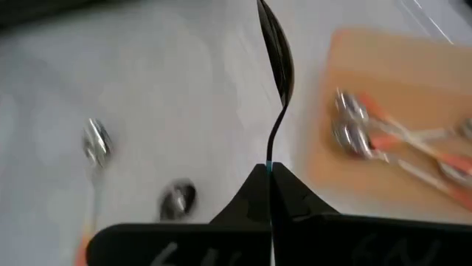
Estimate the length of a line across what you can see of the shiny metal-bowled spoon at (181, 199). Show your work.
Physical span ~ 3.8 cm
Edges: (161, 199), (195, 199)
Span in pixels = 195 - 161 = 34 px
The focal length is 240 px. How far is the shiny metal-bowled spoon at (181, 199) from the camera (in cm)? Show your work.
Distance = focal length * physical span / span in pixels = 240 * 3.8 / 34 = 26.8 cm
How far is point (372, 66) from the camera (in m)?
0.334
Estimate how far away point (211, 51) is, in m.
0.350
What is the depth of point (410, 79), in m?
0.326
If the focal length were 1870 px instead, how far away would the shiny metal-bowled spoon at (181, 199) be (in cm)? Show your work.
Distance = focal length * physical span / span in pixels = 1870 * 3.8 / 34 = 209.0 cm
